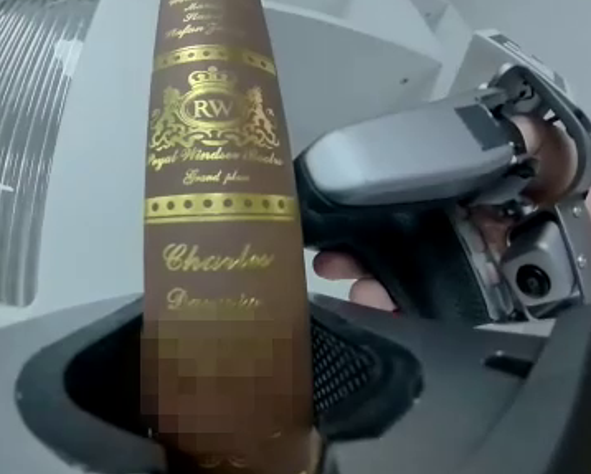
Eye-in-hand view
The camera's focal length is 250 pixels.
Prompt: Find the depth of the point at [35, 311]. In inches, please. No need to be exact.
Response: 3

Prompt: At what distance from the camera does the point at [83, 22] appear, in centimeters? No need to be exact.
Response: 9

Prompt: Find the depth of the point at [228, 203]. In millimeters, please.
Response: 66

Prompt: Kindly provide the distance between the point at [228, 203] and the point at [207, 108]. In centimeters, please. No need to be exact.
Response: 3

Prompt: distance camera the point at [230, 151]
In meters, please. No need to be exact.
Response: 0.07

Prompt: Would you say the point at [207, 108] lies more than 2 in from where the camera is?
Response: Yes.

